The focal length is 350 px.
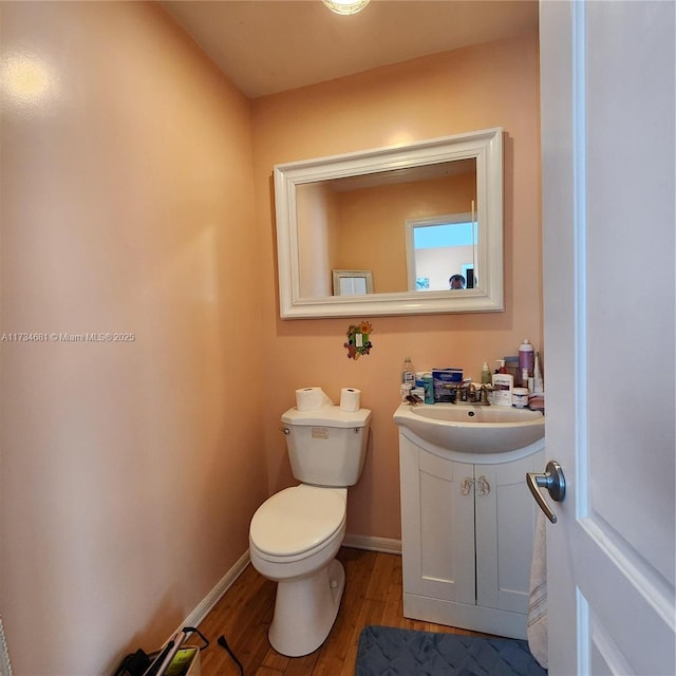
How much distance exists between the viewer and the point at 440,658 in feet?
4.08

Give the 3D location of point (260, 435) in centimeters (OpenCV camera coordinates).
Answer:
(-43, 54, 193)

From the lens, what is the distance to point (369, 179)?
1.72 meters

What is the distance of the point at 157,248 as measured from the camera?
1.27 metres

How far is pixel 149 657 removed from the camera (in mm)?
1089

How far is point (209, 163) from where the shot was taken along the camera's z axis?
1.55m

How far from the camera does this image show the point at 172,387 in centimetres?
133

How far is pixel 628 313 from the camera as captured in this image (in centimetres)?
42

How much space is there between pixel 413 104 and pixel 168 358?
5.16 feet

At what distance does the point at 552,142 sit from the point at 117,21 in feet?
4.53

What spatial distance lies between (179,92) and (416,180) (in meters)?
1.06

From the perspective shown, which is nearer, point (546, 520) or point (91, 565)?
point (546, 520)

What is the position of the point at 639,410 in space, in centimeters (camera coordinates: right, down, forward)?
(36, 9, 41)

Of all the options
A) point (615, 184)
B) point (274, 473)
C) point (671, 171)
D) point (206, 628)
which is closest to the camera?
point (671, 171)

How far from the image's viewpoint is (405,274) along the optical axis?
66.6 inches

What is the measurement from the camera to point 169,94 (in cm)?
134

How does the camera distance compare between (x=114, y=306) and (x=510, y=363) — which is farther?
(x=510, y=363)

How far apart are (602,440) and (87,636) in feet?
4.49

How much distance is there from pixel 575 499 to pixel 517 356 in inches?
43.5

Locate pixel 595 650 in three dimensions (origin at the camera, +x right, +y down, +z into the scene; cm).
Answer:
(38, 46, 51)

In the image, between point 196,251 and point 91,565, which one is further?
point 196,251

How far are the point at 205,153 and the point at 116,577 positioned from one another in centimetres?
161

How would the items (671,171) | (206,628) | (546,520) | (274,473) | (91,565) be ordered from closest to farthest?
(671,171) → (546,520) → (91,565) → (206,628) → (274,473)
